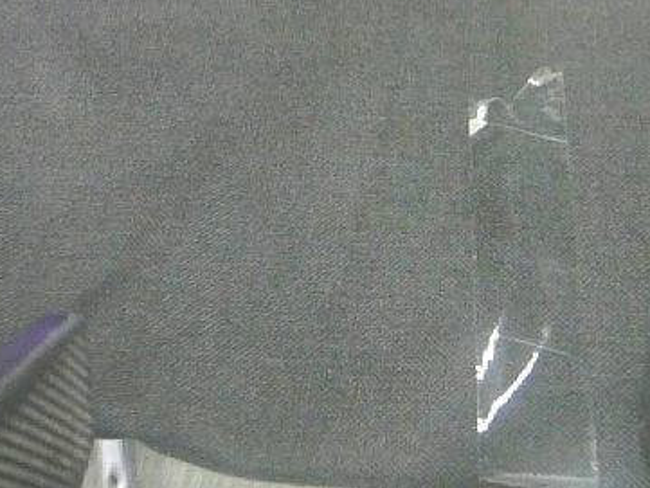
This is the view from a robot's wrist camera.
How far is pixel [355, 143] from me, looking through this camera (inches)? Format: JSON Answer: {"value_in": 16.1}
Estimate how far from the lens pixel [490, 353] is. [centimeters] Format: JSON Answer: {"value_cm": 37.2}
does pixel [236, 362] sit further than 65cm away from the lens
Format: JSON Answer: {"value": false}
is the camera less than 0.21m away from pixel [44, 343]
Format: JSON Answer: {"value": true}
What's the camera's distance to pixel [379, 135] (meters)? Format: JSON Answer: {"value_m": 0.409}
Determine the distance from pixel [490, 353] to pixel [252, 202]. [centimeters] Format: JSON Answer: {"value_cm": 12.2}
